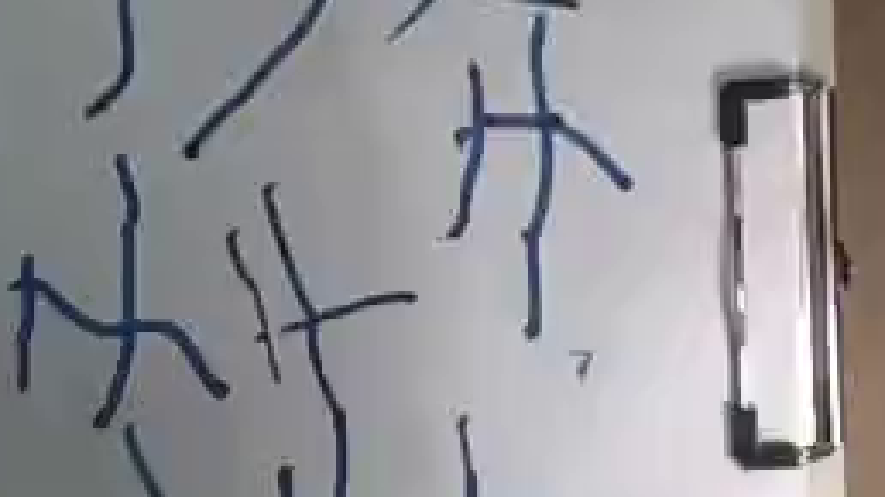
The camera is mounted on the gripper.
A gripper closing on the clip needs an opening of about 0.030 meters.
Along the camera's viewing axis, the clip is 0.322 meters out.
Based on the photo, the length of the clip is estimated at 0.097 meters.
